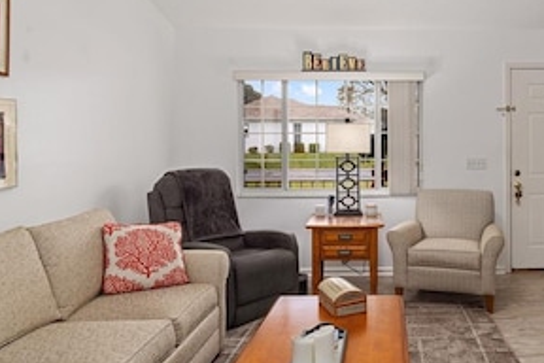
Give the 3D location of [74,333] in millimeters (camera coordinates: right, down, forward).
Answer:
(-789, 632, 2489)

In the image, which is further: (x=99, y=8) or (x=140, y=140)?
(x=140, y=140)

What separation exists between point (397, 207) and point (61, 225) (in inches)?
114

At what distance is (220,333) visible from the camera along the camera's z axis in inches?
129

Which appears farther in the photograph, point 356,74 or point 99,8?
point 356,74

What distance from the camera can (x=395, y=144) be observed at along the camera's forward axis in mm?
4768

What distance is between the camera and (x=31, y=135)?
3236 mm

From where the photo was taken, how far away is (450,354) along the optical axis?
3004mm

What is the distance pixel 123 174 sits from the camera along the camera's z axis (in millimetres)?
4252

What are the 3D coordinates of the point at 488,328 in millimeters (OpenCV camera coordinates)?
(1487, 1005, 3378)

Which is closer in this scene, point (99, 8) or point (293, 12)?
point (99, 8)

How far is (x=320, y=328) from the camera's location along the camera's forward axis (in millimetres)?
2026

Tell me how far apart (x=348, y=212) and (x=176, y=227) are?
1649mm

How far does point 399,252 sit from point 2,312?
259 centimetres

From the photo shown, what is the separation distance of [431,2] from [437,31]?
53 centimetres

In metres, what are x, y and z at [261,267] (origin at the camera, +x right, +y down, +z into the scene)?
(-0.03, 0.59, 3.76)

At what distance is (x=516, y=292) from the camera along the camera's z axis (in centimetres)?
411

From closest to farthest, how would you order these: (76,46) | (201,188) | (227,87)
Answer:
1. (76,46)
2. (201,188)
3. (227,87)

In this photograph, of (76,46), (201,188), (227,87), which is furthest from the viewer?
(227,87)

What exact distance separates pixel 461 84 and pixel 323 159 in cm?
152

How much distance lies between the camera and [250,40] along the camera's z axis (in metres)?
4.98

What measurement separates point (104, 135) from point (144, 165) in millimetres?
665

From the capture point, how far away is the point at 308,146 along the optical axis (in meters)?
5.06
